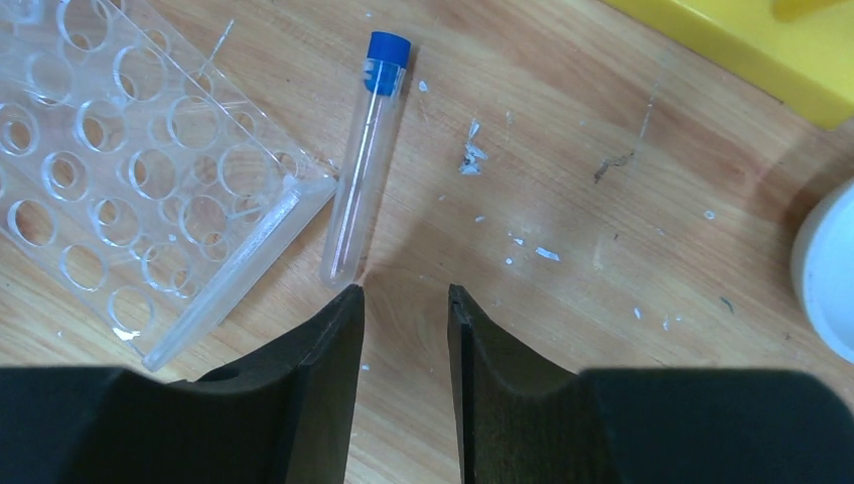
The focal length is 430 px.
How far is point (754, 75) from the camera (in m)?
0.130
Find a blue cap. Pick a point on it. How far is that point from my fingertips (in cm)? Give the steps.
Where the fingertips would meet: pixel (405, 296), depth ≈ 14.9 cm
Blue cap: pixel (390, 47), depth ≈ 13.1 cm
Ahead = object depth - fingertip depth = 13.1 - 14.9 = -1.8 cm
Right of the fingertips ≈ -0.4 cm
Down from the fingertips ≈ -7.8 cm
Total distance = √(ahead² + right² + down²) = √((-1.8)² + (-0.4)² + (-7.8)²) = 8.0 cm
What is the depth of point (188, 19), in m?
0.143
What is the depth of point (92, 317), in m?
0.167
